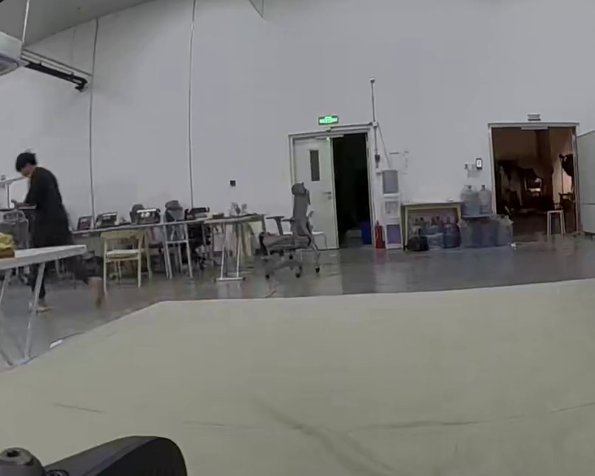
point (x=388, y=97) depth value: 22.4 feet
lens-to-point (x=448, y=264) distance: 16.5 feet
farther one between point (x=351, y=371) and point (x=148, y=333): point (x=148, y=333)
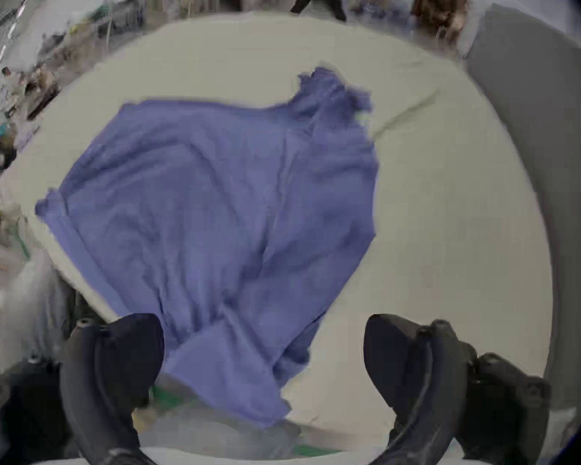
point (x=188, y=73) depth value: 1.5 feet
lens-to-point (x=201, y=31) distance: 2.3 feet
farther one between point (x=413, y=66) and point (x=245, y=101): point (x=413, y=66)
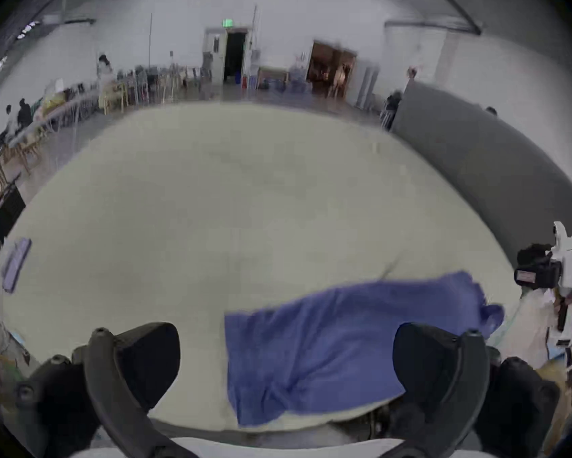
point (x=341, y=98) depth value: 20.2 feet
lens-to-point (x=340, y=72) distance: 17.9 feet
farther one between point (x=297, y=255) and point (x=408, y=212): point (x=408, y=212)
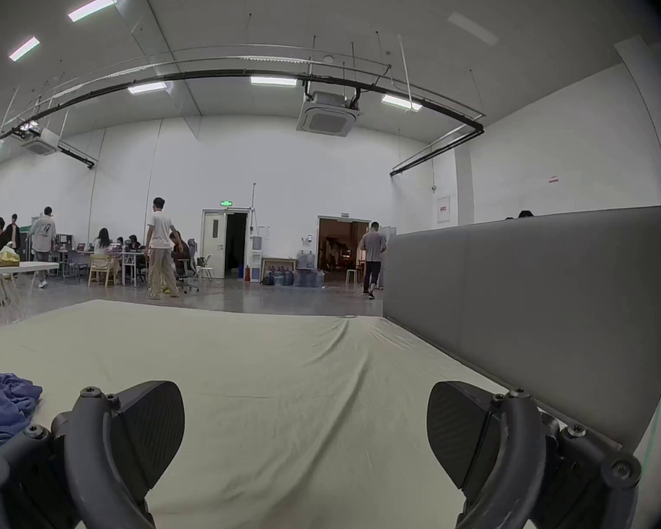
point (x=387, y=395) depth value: 1.9 feet
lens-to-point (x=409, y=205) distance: 25.9 feet
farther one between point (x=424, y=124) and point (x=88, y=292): point (x=424, y=124)
